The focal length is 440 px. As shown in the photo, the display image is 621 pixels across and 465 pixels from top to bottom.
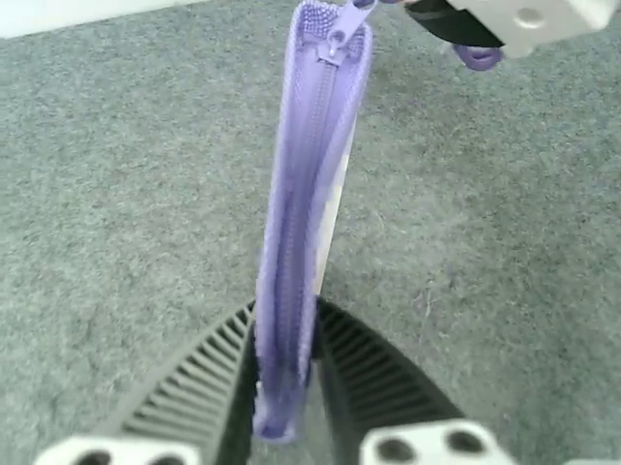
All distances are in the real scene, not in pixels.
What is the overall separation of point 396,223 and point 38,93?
0.32 meters

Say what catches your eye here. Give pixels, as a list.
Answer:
- lilac zipper (290, 251)
- pouch (308, 183)

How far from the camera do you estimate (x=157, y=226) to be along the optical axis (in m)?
0.33

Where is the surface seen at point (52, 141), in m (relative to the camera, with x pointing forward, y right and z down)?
(0.353, -0.206, -0.074)

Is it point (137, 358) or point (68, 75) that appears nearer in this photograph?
point (137, 358)

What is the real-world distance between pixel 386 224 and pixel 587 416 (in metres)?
0.20

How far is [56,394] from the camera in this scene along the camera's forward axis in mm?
272

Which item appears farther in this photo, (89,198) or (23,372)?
(89,198)

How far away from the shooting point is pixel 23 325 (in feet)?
0.94

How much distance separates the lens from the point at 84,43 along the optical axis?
405 mm

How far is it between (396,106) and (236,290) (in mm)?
237

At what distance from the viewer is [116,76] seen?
0.39m

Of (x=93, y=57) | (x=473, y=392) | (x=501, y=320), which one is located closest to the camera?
(x=473, y=392)

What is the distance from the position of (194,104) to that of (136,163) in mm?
78

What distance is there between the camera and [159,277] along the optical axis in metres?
0.31

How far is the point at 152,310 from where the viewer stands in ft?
0.99

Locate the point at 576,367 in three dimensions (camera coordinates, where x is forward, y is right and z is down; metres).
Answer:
(0.324, 0.198, 0.099)

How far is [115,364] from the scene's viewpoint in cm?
28.4
